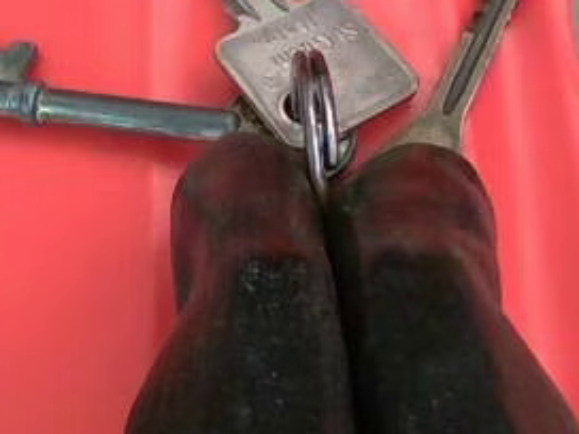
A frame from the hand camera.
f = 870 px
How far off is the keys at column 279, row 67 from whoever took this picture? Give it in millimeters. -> Maybe 117 millimeters.
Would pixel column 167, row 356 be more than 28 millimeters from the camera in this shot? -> Yes
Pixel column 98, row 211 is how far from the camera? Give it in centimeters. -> That's 11.2 centimeters.
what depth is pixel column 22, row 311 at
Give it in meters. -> About 0.108 meters.
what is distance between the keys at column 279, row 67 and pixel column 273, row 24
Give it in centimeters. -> Roughly 0.7 centimeters.
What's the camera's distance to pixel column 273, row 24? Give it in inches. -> I'd estimate 4.7 inches.
